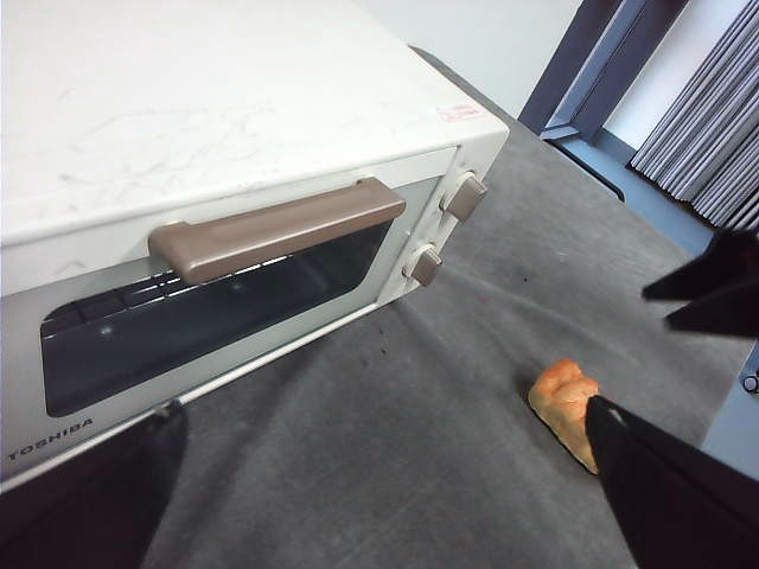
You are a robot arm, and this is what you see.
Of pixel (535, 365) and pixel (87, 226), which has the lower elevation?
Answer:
pixel (535, 365)
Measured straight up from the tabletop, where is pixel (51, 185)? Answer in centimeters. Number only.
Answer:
20.3
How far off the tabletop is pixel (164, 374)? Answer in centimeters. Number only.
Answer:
5.8
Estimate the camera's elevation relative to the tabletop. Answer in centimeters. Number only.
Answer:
34.8
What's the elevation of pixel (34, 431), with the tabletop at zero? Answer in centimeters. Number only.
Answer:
6.6
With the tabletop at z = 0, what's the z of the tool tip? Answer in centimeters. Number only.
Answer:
24.9
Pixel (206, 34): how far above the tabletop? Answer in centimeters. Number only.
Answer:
20.5
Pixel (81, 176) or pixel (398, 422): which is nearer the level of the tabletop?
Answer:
pixel (398, 422)
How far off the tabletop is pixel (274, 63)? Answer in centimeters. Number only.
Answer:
20.5
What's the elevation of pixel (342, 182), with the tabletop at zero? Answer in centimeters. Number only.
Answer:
19.3
